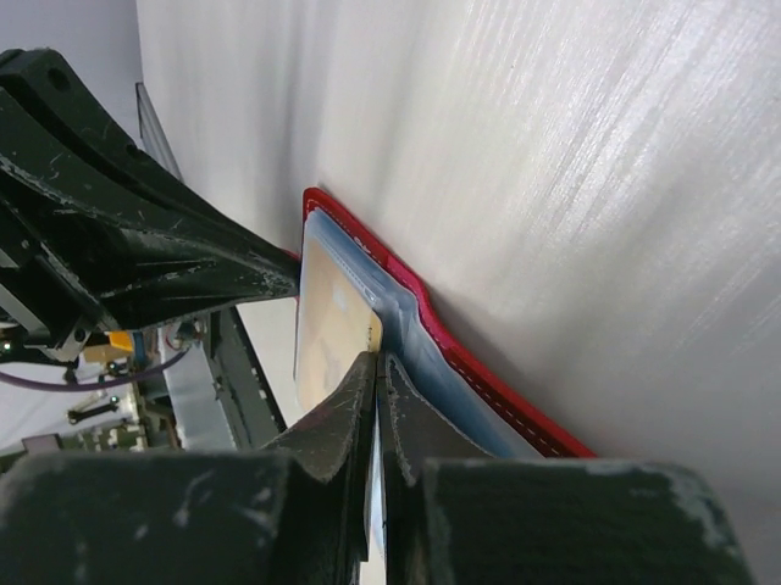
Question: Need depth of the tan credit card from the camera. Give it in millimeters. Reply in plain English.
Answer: About 164 mm.

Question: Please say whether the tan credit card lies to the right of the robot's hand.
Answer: No

